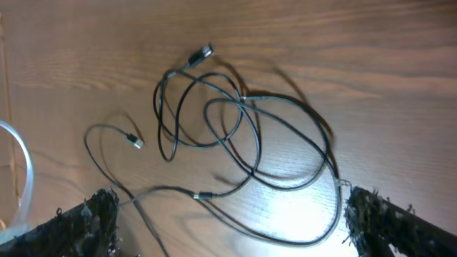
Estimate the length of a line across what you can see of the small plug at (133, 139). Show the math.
True size ≈ 3.3 cm
Opposite edges: (127, 134), (142, 146)
Apparent size = sqrt((142 - 127)^2 + (146 - 134)^2) = 19 px
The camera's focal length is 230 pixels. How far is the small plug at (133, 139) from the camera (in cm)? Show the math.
Depth = focal length * true size / apparent size = 230 * 3.3 / 19 = 39.9 cm
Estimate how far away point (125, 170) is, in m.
0.46
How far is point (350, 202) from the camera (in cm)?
9.3
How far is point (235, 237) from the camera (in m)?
0.34
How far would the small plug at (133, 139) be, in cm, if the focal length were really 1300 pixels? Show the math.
Depth = focal length * true size / apparent size = 1300 * 3.3 / 19 = 225.8 cm
